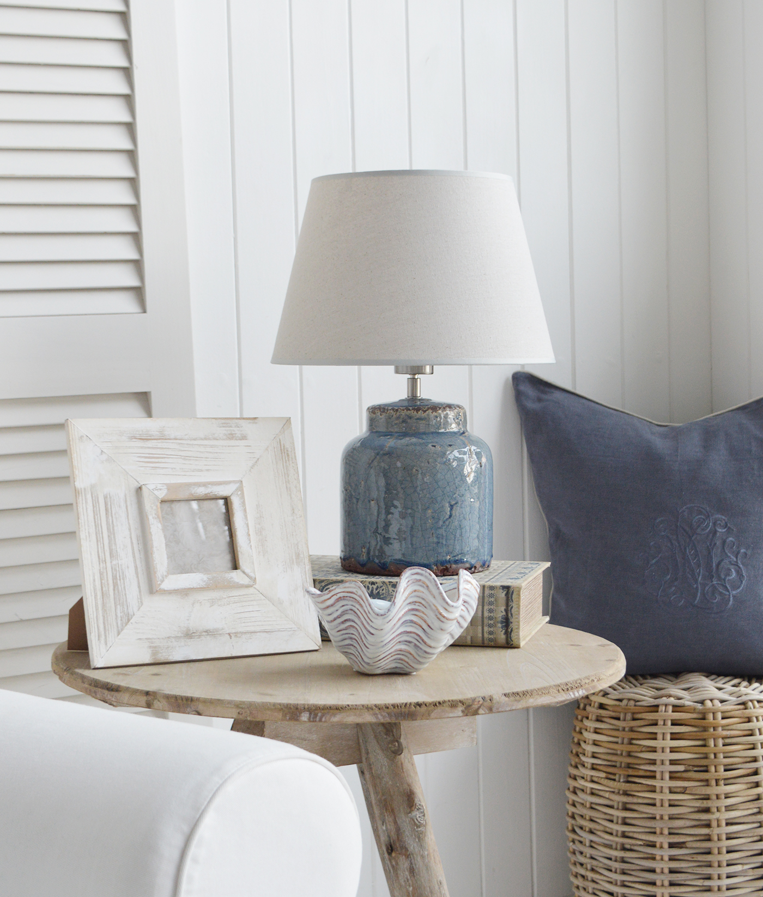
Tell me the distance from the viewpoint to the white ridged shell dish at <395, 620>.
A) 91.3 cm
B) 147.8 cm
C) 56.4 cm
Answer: B
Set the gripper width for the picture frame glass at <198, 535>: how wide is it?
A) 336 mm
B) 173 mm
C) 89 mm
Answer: C
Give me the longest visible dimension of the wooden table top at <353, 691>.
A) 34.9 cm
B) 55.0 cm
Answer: B
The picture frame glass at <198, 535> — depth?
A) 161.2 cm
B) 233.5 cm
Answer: A
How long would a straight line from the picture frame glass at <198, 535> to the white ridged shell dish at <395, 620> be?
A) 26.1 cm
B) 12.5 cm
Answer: A
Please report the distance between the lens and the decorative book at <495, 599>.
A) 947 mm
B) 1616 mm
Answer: B
